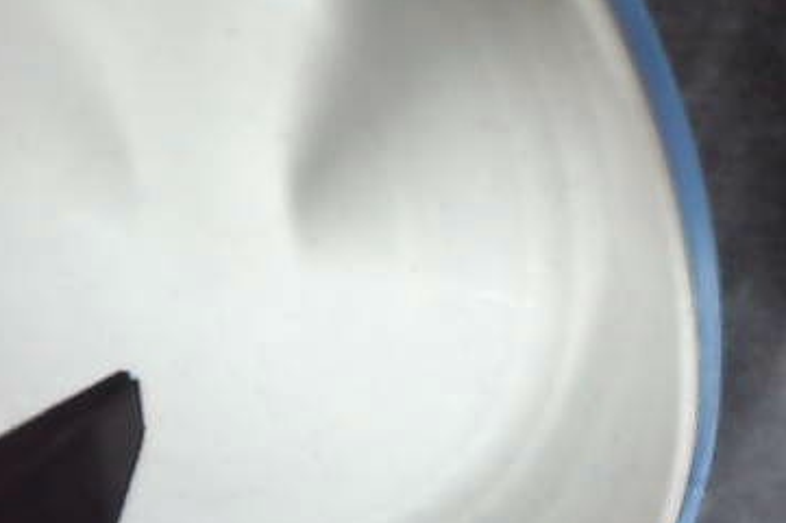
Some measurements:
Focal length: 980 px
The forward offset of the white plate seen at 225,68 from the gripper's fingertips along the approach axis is 3 centimetres.
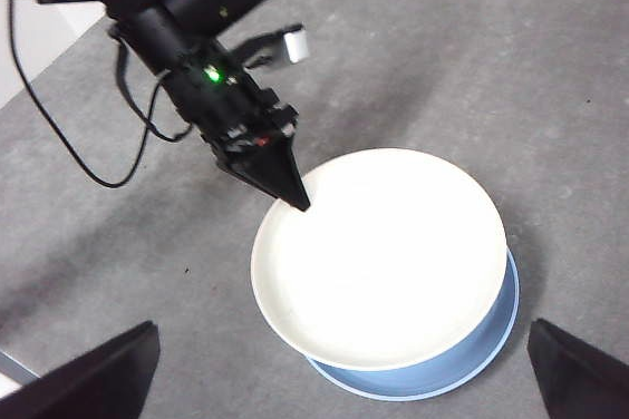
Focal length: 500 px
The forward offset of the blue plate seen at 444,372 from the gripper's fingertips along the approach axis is 22 centimetres.
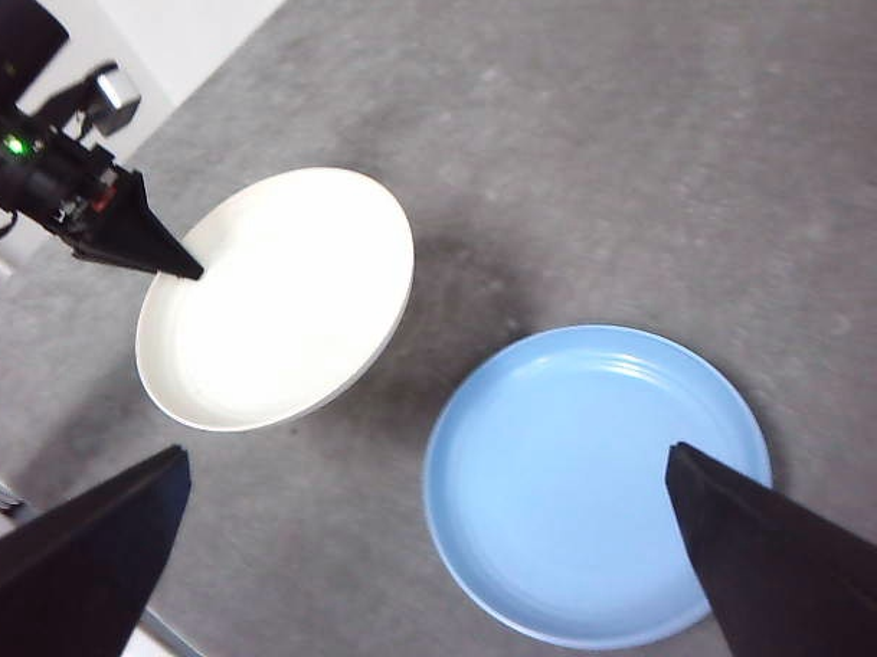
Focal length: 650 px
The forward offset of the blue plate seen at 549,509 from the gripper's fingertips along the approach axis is 22 centimetres.
